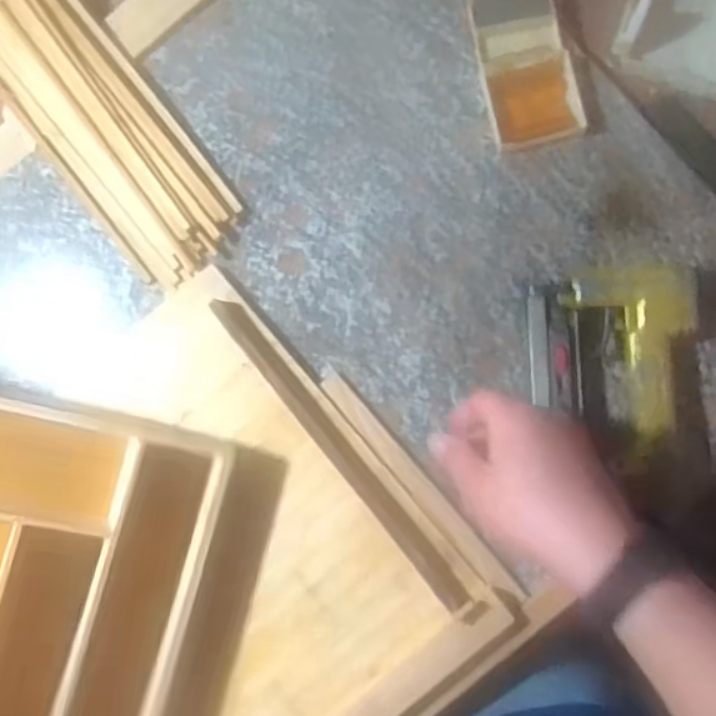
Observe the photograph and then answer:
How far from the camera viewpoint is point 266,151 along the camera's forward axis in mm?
634

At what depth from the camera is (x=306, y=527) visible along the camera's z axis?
1.951 feet

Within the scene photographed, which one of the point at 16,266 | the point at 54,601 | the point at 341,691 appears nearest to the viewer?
the point at 54,601

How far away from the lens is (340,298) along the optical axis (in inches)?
24.55

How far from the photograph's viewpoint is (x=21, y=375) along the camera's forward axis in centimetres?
64.6

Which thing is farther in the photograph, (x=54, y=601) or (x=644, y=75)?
(x=644, y=75)

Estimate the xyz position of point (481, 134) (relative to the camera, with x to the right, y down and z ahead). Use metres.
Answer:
(0.108, -0.195, 0.617)

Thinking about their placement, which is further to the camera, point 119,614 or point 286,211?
point 286,211

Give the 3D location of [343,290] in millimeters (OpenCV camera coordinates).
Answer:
(-13, -59, 623)

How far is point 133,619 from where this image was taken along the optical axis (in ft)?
1.833

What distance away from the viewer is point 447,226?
0.618 m

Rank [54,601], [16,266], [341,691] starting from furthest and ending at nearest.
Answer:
[16,266], [341,691], [54,601]

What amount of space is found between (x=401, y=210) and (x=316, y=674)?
39.6cm

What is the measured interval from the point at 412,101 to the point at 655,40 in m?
0.228

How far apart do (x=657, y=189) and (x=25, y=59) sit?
1.862ft

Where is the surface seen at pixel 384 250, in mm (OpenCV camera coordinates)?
(23, -94, 622)

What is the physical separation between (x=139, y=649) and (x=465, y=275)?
0.401 metres

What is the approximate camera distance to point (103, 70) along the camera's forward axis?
0.637 metres

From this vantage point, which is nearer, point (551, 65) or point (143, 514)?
point (143, 514)

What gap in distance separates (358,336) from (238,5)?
0.323m

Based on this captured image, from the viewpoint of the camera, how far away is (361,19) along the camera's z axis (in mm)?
635

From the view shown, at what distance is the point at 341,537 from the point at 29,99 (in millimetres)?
477

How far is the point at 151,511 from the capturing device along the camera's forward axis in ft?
1.818
